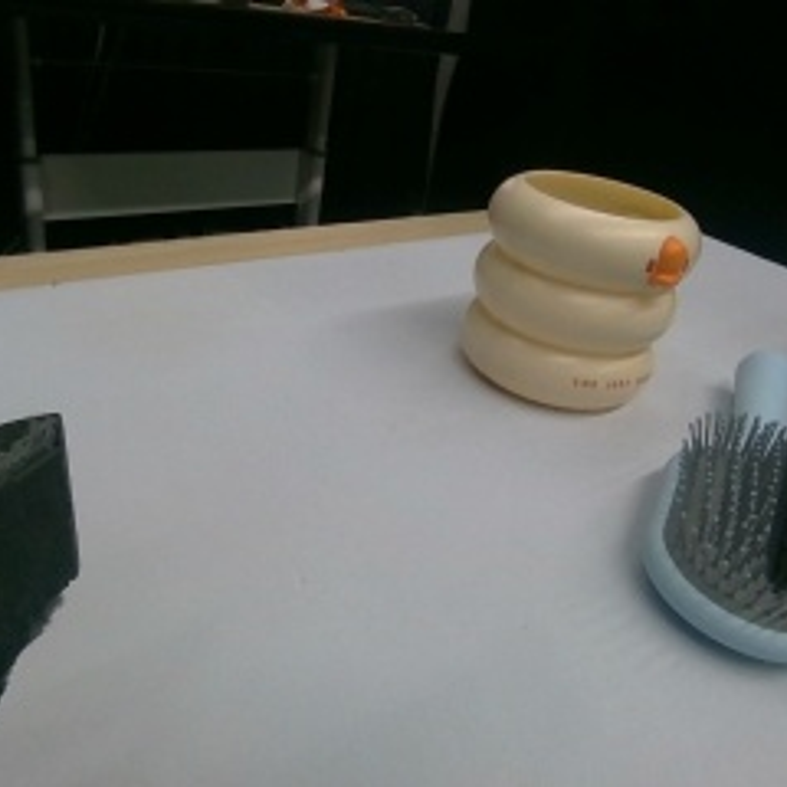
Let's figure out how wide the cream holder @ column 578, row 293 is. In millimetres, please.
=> approximately 98 mm
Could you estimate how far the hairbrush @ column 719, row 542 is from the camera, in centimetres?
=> approximately 24.5 cm
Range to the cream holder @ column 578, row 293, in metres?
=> approximately 0.327 m
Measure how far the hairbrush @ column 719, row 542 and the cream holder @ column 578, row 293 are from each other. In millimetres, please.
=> approximately 130 mm
